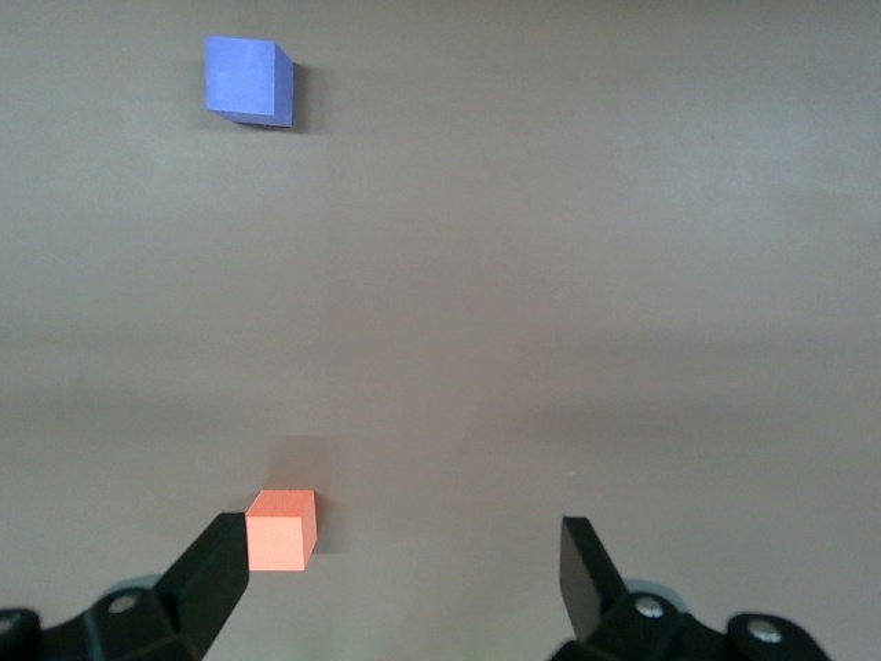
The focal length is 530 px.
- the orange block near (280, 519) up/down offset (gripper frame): Down: 17.6 cm.
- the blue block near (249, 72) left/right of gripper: Left.
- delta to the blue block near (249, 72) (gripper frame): Left: 15.3 cm, up: 24.8 cm, forward: 32.3 cm.
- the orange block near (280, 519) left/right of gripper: Left.
